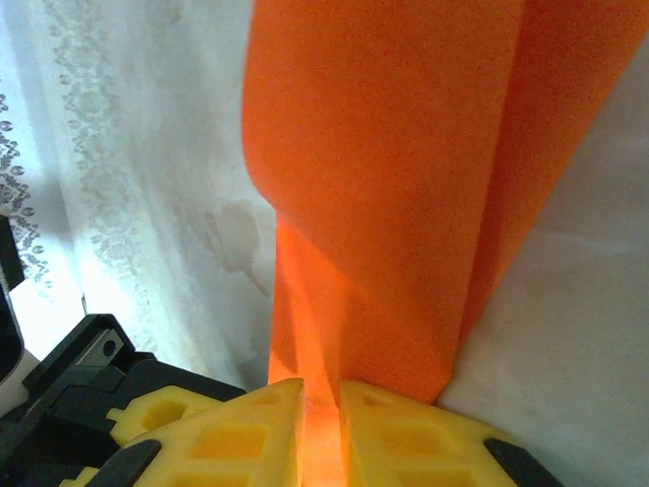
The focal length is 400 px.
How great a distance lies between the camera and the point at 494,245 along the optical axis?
6.0 centimetres

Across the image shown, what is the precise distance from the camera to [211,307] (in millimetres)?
167

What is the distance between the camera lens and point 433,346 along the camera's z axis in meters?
0.072

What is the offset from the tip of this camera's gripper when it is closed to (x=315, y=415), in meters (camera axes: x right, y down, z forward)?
(-0.003, 0.007, 0.007)

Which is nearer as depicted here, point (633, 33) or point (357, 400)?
point (633, 33)

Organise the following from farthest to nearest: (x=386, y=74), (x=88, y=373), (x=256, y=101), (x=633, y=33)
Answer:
(x=88, y=373)
(x=256, y=101)
(x=386, y=74)
(x=633, y=33)

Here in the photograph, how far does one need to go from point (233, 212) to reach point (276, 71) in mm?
55

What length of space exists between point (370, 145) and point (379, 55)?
1.5 cm

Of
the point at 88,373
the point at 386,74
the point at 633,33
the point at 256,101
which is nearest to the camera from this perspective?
the point at 633,33

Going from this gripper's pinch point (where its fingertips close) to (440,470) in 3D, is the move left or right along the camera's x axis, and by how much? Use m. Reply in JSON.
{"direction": "right", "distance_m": 0.016}

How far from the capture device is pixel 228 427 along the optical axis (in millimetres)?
70

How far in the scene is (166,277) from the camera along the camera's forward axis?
21.3 centimetres

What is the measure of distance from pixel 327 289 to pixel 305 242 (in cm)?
1.1

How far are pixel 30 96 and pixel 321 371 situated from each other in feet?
2.074

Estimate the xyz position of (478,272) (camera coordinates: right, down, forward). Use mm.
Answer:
(25, 4, 64)

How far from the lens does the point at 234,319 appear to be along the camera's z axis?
14.9cm

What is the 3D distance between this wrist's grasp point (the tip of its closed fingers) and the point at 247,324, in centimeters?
5.6

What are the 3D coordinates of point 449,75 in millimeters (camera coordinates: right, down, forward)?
(19, -26, 59)

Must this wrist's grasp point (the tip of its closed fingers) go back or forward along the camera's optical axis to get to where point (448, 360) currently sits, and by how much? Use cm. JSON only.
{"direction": "back", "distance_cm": 2.2}

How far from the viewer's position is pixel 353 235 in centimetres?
7.9

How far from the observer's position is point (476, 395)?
70 mm

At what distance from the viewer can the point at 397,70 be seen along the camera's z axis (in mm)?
65

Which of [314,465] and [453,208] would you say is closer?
[453,208]

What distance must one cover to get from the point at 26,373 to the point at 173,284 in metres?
0.082

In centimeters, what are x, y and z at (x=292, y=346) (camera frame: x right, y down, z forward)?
(-0.8, 2.5, 10.0)

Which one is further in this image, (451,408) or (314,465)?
(314,465)

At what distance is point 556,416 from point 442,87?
0.052 metres
